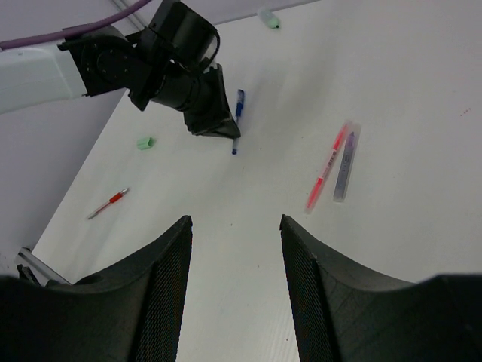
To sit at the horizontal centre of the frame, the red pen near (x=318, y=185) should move left.
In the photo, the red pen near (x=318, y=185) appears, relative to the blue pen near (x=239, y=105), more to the right.
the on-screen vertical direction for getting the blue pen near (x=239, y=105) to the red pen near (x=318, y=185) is down
